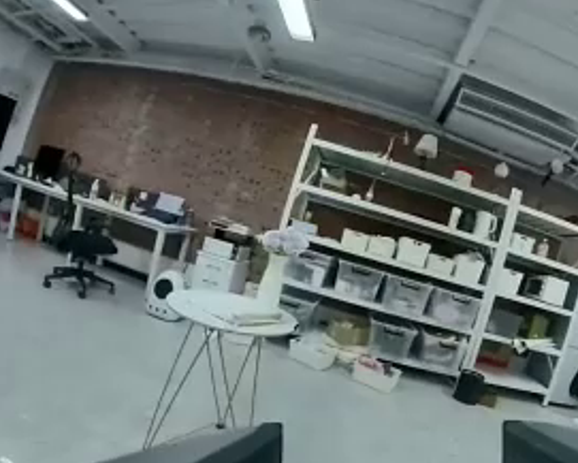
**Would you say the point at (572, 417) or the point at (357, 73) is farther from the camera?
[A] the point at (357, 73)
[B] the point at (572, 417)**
A

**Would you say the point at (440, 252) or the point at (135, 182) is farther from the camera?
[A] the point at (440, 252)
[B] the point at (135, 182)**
B

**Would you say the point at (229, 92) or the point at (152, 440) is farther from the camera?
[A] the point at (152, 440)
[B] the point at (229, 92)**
B

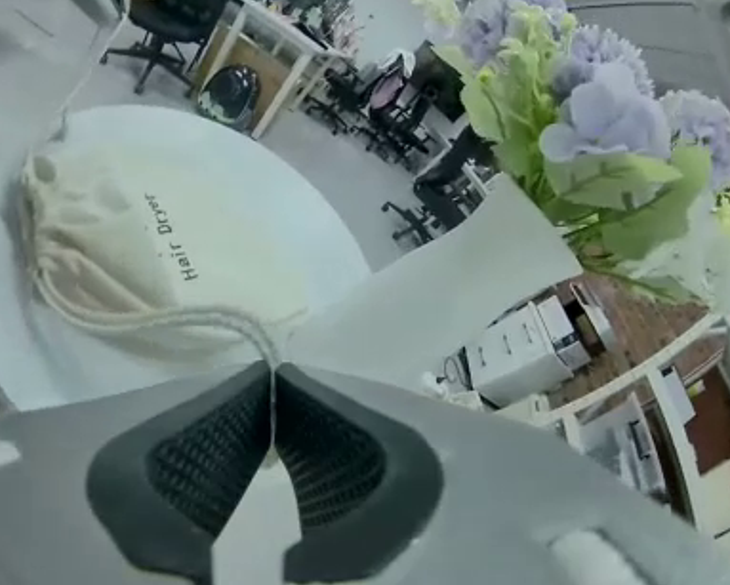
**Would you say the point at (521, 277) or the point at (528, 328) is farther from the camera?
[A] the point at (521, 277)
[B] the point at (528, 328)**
B

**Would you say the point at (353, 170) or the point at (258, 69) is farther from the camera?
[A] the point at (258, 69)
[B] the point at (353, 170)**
B

